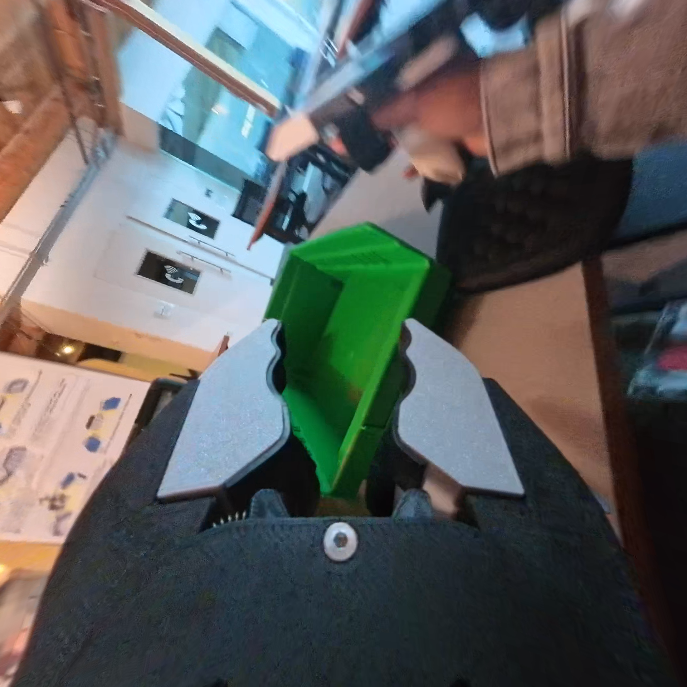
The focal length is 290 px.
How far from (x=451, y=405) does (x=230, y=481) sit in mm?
59

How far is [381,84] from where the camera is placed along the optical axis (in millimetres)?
166

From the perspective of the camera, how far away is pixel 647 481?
13.8cm

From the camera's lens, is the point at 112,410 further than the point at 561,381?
Yes

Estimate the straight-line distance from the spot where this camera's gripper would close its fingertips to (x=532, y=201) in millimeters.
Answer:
163

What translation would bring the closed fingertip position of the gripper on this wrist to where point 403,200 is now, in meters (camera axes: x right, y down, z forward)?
(0.084, -0.189, 0.256)

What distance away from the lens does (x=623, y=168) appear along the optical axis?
16.2 centimetres

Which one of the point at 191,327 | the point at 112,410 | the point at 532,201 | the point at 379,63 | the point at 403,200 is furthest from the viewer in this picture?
the point at 191,327

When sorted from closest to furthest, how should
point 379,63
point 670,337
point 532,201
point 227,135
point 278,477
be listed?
point 278,477
point 379,63
point 532,201
point 670,337
point 227,135

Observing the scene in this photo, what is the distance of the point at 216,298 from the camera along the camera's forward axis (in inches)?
191.69

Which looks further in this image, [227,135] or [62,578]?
[227,135]

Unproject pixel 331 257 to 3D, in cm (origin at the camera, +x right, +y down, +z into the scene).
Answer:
(-1.6, -11.0, 36.8)

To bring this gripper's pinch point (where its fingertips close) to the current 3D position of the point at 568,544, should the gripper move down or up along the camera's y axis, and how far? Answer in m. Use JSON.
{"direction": "down", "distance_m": 0.046}

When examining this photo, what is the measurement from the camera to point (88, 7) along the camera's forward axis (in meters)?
3.225

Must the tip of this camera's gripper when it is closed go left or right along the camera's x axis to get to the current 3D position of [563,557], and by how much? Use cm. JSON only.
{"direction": "right", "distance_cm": 3.9}

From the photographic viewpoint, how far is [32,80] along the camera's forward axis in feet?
11.140

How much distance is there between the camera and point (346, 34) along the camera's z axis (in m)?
1.252

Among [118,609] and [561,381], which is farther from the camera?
[561,381]

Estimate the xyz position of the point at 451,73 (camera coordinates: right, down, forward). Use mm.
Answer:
(64, -159, 170)

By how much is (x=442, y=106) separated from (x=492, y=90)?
1.10 inches

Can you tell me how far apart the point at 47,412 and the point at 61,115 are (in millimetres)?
5474

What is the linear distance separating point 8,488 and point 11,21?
453.5cm

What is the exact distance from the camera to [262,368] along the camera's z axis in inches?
3.78

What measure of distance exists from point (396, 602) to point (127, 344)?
6.075 m

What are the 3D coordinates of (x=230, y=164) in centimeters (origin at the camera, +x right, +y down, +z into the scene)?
(-194.2, -309.6, 497.4)

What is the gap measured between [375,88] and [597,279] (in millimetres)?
172

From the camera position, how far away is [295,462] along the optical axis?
0.865 feet
